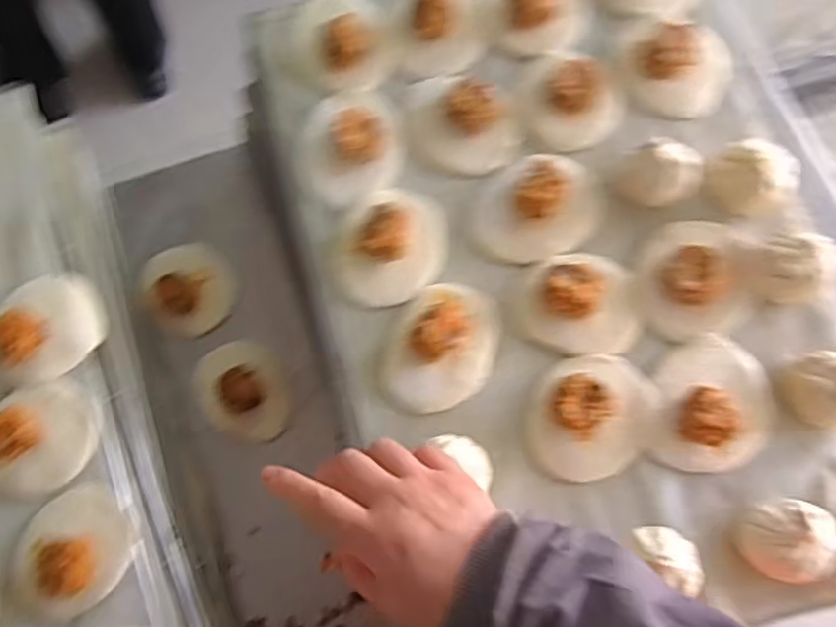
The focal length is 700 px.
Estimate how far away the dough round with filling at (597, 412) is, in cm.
52.3
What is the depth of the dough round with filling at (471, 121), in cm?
58.9
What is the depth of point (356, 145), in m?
0.58
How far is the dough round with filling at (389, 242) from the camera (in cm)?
57.0
